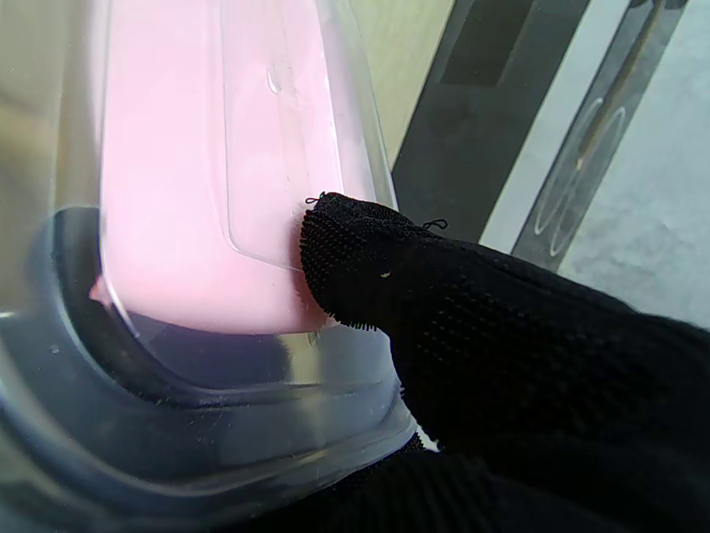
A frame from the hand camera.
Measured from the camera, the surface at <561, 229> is 32.4 centimeters away.
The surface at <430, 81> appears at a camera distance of 38.6 centimeters.
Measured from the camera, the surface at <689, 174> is 29.6 centimeters away.
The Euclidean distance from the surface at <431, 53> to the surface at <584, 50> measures 11.9 centimeters.
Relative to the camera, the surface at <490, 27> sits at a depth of 36.8 centimeters.
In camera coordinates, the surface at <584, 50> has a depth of 33.4 centimeters.
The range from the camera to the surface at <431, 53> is 38.0 centimeters.
